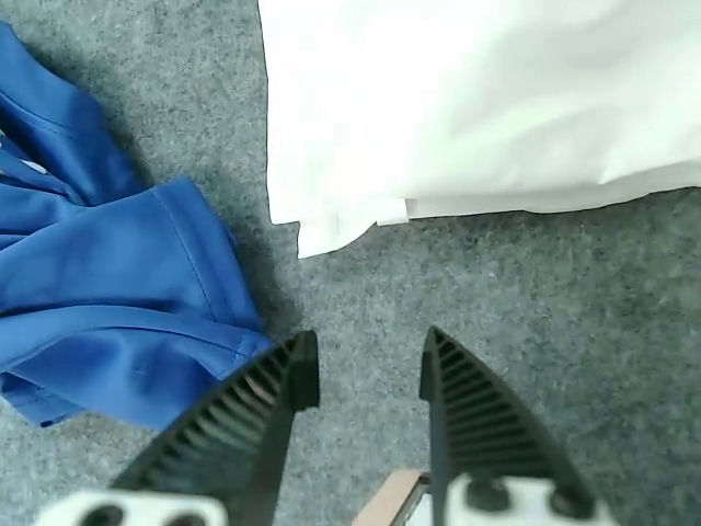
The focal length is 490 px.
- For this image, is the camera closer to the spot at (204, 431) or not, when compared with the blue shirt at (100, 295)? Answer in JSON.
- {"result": true}
